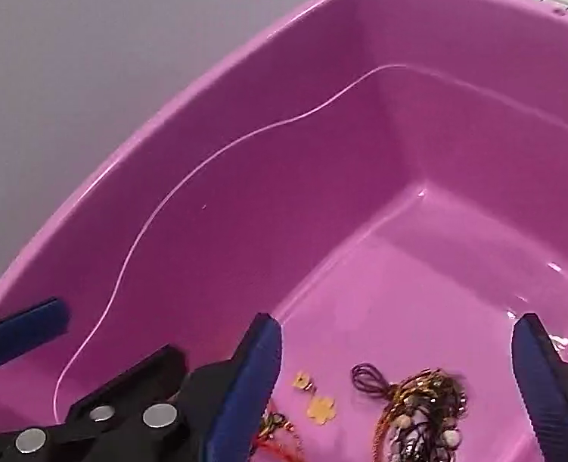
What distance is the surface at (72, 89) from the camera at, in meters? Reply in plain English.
From the viewpoint of this photo, the surface at (72, 89) is 0.287 meters away.
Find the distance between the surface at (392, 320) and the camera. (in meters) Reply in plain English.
The surface at (392, 320) lies at roughly 0.319 meters from the camera.
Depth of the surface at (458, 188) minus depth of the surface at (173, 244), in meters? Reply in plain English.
How much farther the surface at (458, 188) is than the surface at (173, 244) from the camera: 0.066 meters.
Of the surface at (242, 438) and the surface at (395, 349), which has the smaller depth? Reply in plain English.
Looking at the surface at (242, 438) and the surface at (395, 349), what sits nearer the lens is the surface at (242, 438).
